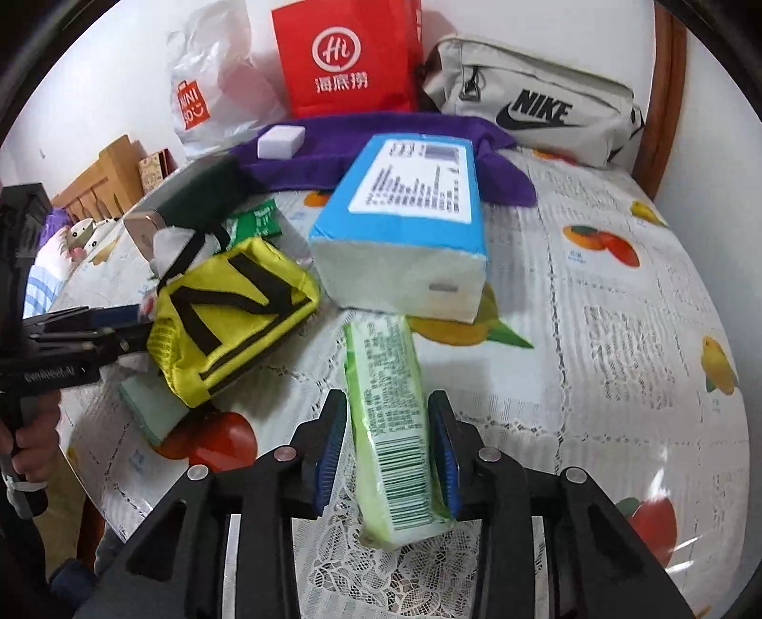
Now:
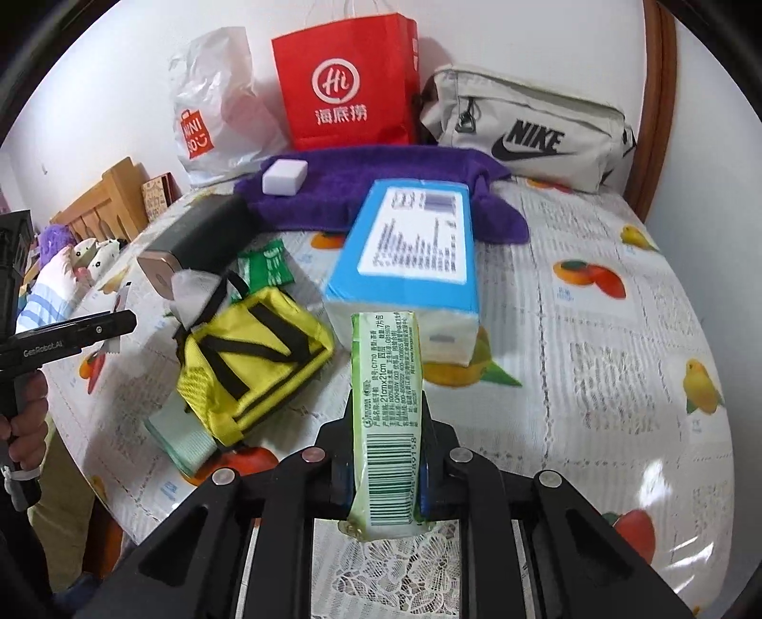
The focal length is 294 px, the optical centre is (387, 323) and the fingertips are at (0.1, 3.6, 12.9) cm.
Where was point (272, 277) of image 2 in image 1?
[259, 231]
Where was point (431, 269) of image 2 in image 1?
[431, 208]
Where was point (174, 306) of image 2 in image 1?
[153, 263]
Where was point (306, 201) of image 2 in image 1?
[301, 161]
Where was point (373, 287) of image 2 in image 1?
[364, 225]
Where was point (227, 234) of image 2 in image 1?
[217, 194]
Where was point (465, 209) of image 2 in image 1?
[469, 160]
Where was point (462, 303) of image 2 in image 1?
[467, 243]
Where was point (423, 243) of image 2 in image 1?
[422, 186]
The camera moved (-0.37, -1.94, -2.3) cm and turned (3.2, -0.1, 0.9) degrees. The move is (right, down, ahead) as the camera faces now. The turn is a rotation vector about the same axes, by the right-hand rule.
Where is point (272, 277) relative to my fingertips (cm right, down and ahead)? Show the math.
Same point in image 1: (259, 231)
Lens distortion: too large to triangulate
Depth ≈ 23.9 cm
Right of the camera ≈ -10.0 cm
Down from the camera ≈ -4.1 cm
From the fingertips = (right, down, depth) - fingertips = (-10.0, -4.1, 23.9) - (0.1, 3.6, 12.9) = (-10.1, -7.7, 11.0) cm
If I closed now, would that point be between the fingertips? no
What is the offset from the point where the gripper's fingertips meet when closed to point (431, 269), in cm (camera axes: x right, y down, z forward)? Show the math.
Same point in image 1: (431, 208)
Lens distortion: too large to triangulate
Depth ≈ 16.8 cm
Right of the camera = (x - centre x) * depth / focal length = (431 - 387) * 16.8 / 294 = 2.5 cm
Down from the camera = (y - centre y) * depth / focal length = (269 - 323) * 16.8 / 294 = -3.1 cm
From the fingertips = (right, down, depth) - fingertips = (2.5, -3.1, 16.8) - (0.1, 3.6, 12.9) = (2.4, -6.7, 3.9) cm
If I closed now, would that point be between the fingertips? no
